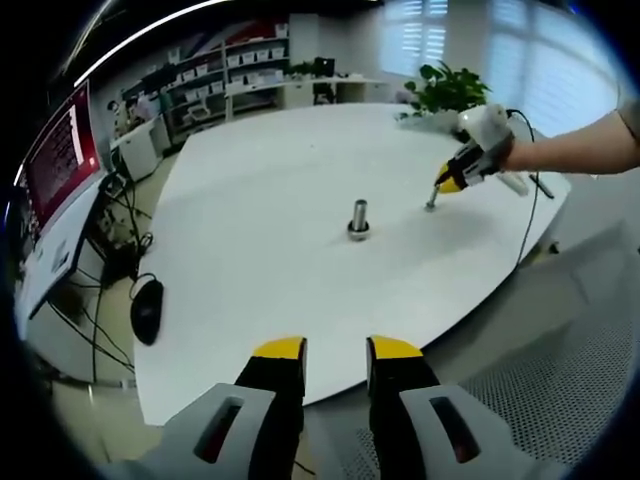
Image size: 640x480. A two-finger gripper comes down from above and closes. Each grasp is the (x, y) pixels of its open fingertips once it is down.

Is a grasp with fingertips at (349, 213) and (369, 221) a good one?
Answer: Yes

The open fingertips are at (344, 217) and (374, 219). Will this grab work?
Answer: Yes

